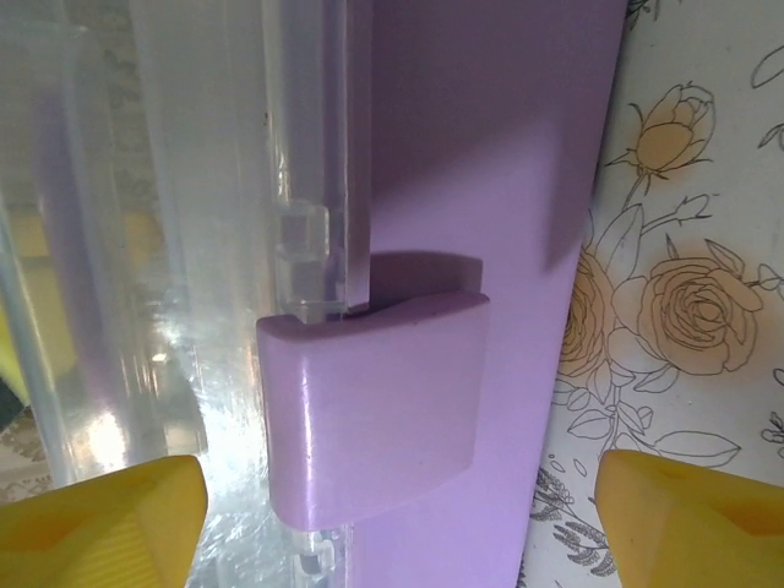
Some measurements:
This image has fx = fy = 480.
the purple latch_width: 4.3 centimetres
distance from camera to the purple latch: 8.7 centimetres
